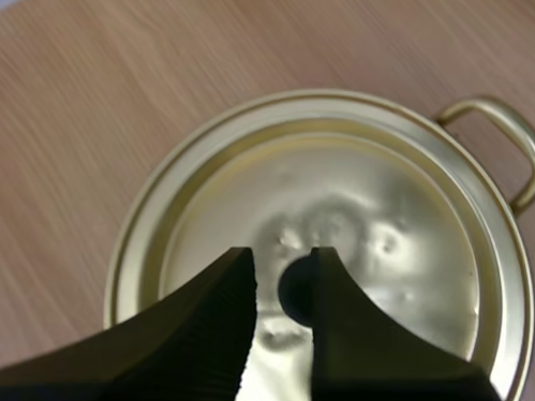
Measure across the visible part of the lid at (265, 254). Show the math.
Real size ≈ 17.2 cm
Edges: (114, 259), (522, 246)
Apparent size = √((522 - 114)² + (259 - 246)²) = 408 px
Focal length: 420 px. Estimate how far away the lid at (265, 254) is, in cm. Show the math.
Distance = focal length · real size / apparent size = 420 · 17.2 / 408 = 17.7 cm
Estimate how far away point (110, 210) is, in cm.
25.7
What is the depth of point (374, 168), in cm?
18.9
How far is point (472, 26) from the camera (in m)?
0.284
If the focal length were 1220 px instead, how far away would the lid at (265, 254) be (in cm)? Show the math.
Distance = focal length · real size / apparent size = 1220 · 17.2 / 408 = 51.4 cm
